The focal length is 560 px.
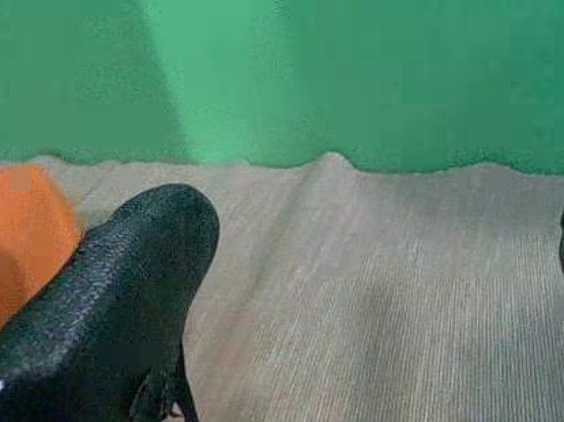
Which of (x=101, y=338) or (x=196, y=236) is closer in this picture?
(x=101, y=338)

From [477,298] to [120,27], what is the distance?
0.236 metres

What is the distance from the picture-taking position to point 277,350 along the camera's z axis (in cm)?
23.7

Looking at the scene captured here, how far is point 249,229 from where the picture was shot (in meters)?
0.305

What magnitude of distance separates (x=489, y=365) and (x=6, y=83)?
33.0 cm

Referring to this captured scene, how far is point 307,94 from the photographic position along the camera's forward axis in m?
0.298

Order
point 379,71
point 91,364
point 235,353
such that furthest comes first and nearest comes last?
point 379,71, point 235,353, point 91,364

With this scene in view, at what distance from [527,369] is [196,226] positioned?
163 millimetres

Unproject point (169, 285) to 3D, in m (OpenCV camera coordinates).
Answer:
(-0.016, 0.010, 0.082)

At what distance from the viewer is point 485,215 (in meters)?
0.275

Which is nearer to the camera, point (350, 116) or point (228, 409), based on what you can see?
point (228, 409)

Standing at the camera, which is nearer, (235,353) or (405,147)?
(235,353)

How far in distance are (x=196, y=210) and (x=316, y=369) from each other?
14.7cm

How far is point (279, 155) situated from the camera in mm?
329

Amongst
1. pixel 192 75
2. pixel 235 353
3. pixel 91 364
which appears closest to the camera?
pixel 91 364

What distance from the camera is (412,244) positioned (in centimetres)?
26.9

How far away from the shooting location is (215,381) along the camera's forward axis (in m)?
0.231

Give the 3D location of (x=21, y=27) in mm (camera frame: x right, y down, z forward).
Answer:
(-153, -108, 334)

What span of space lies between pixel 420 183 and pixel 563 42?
0.104m

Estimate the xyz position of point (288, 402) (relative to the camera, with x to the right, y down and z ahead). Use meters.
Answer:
(0.003, 0.072, 0.217)

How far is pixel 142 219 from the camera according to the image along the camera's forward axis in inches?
3.32

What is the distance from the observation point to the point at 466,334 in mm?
222

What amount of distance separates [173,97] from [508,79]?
0.618 feet
